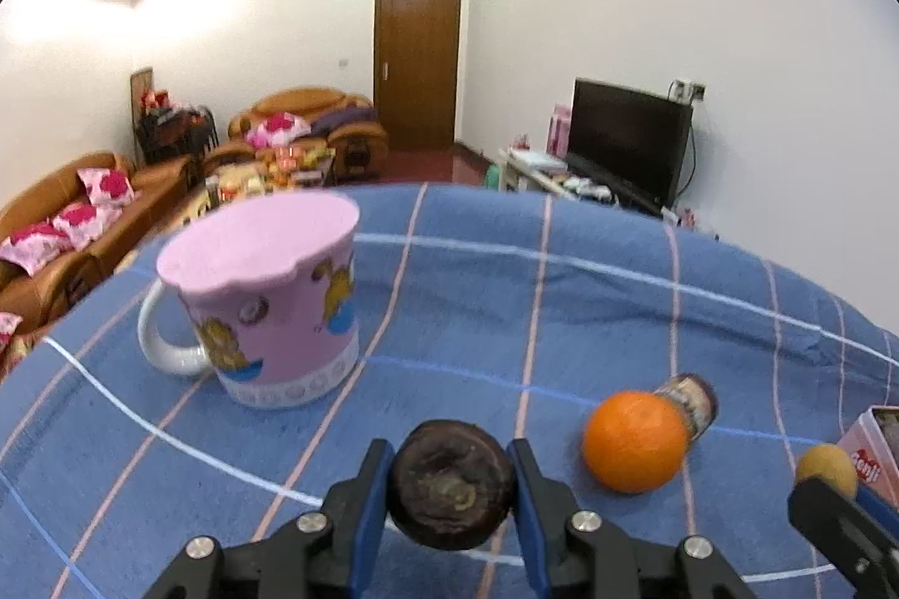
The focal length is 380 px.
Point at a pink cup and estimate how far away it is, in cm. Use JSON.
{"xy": [264, 275], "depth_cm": 12.5}
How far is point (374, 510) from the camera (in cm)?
9.0
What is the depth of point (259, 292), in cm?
13.3
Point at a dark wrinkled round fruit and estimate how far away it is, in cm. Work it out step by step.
Pixel: (450, 489)
Opposite edges: (393, 461), (508, 510)
Size in pixels = √((508 − 393)² + (510 − 461)²) = 125 px
Physical size ≈ 3.5 cm
Depth = focal length × physical size / size in pixels = 380 × 3.5 / 125 = 10.6 cm
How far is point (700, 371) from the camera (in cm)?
19.9
